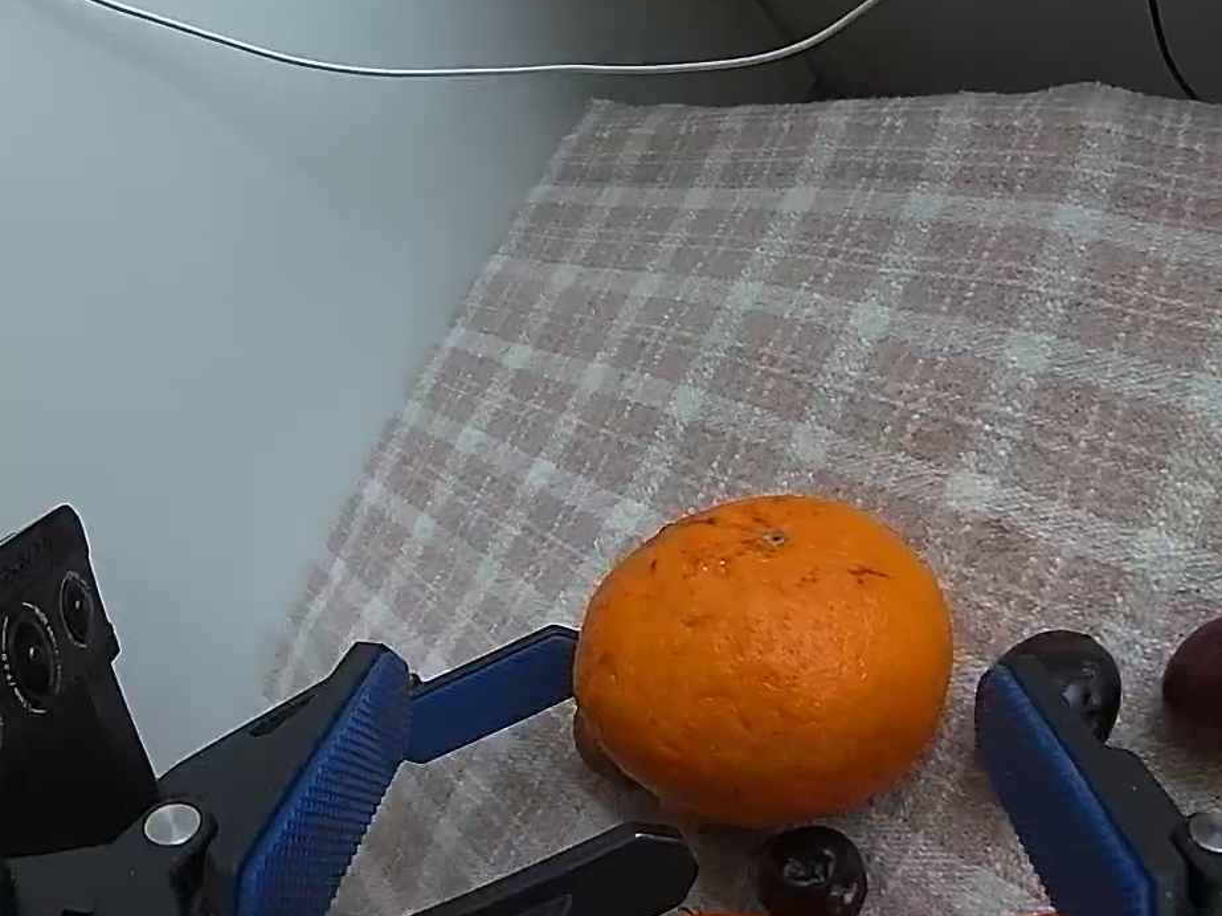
Guess how far the orange at (761, 666) is from the lens. Use mm.
129
How about the orange at (761, 666), does it exceed 100 millimeters across? Yes or no?
no
